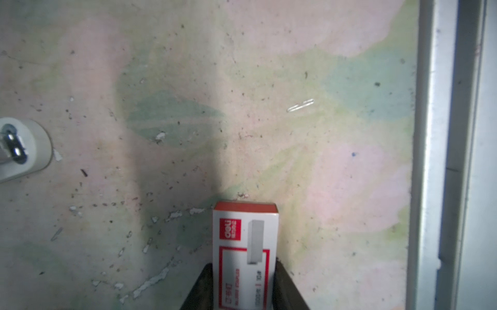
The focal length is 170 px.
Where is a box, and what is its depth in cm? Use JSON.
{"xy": [244, 223], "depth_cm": 7.9}
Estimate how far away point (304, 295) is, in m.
0.098
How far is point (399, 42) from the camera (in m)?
0.073
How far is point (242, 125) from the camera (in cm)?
8.6
